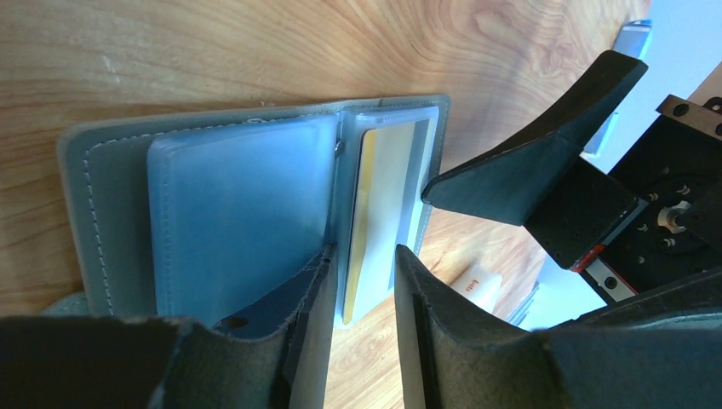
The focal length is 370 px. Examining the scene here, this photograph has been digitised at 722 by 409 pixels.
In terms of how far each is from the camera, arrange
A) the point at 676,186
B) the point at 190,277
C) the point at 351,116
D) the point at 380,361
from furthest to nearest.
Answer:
1. the point at 380,361
2. the point at 676,186
3. the point at 351,116
4. the point at 190,277

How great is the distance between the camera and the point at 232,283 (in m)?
0.11

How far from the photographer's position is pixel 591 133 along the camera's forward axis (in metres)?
0.19

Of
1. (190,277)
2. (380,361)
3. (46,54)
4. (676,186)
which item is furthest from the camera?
(380,361)

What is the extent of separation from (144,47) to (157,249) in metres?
0.05

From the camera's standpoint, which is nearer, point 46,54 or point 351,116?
point 46,54

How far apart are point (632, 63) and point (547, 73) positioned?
0.428 feet

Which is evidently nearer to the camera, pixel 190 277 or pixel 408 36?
pixel 190 277

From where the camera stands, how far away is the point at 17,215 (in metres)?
0.07

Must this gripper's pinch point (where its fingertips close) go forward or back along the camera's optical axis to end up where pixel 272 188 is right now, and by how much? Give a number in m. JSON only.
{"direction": "back", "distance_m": 0.040}

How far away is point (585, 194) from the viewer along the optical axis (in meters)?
0.19

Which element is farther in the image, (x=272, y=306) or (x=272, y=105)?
(x=272, y=105)

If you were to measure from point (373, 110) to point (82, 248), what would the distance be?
0.10 metres

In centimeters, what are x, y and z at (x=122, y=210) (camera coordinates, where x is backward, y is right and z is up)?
(-8.4, -5.7, -0.1)

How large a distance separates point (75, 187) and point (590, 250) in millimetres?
204

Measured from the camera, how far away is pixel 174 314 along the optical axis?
9.6 centimetres

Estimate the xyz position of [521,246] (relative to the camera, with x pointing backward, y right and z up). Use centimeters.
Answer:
(-47.7, 20.0, -5.0)

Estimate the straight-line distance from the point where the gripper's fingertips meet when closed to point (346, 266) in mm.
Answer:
10

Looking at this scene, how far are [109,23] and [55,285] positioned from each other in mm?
58

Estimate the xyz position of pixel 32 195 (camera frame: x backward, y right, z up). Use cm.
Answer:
(-7.3, -6.7, 0.3)

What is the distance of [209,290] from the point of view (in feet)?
0.34

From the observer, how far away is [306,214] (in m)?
0.13

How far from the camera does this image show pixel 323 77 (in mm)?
120

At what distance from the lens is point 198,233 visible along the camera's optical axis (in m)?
0.09

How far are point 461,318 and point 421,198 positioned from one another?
0.350 feet

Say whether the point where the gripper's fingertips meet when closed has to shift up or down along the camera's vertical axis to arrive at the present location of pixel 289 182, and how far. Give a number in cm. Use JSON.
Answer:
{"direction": "up", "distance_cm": 2.5}

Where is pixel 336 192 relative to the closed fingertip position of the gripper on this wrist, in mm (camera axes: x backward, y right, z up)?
(12, -10, 23)
